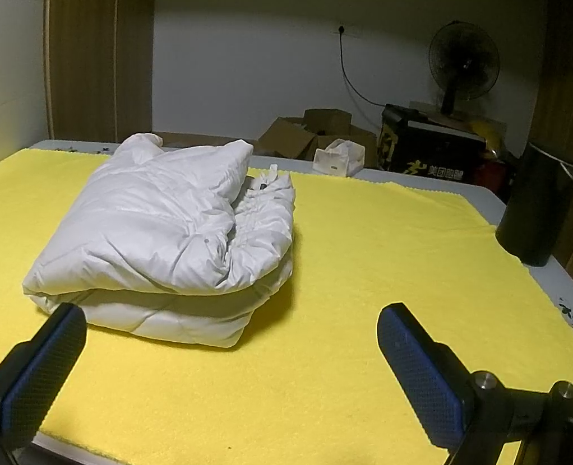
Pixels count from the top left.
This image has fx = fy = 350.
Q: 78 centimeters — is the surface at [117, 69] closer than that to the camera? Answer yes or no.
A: no
